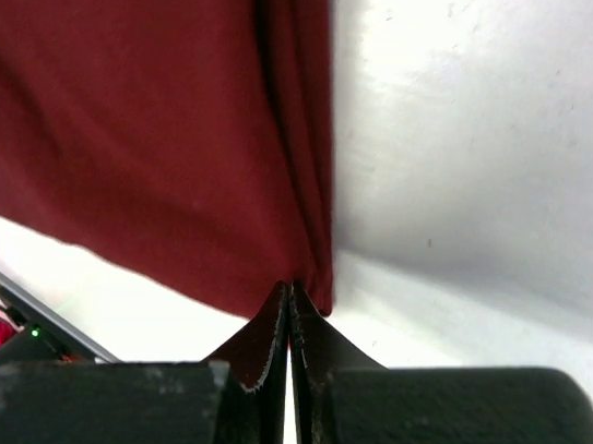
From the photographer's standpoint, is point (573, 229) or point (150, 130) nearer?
point (573, 229)

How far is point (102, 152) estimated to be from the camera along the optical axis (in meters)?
0.174

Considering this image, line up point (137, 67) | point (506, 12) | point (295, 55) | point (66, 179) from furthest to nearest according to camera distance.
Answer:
point (66, 179), point (137, 67), point (295, 55), point (506, 12)

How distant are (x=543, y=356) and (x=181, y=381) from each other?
0.444ft

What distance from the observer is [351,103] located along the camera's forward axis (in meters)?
0.118

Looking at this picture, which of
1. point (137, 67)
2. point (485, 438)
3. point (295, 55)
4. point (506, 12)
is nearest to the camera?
point (485, 438)

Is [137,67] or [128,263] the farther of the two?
[128,263]

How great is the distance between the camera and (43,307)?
1.668ft

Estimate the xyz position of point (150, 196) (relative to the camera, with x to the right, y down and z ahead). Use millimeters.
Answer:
(-60, -10, 175)

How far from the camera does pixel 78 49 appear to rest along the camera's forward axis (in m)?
0.147

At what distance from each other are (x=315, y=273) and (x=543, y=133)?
86mm

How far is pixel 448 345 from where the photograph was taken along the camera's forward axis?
0.154 m

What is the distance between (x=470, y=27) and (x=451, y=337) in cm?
10.3

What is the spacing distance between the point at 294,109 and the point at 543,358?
10.9 cm

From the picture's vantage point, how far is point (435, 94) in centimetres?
10.4

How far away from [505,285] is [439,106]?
0.057 m

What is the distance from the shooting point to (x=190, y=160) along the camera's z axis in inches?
5.86

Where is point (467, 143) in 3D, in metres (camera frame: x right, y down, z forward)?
(0.042, -0.019, 0.107)

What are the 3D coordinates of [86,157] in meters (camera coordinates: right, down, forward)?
(-0.089, -0.027, 0.181)

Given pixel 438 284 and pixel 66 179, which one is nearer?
pixel 438 284

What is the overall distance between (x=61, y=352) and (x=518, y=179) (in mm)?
562

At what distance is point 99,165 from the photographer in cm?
18.0

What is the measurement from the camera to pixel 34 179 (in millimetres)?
200
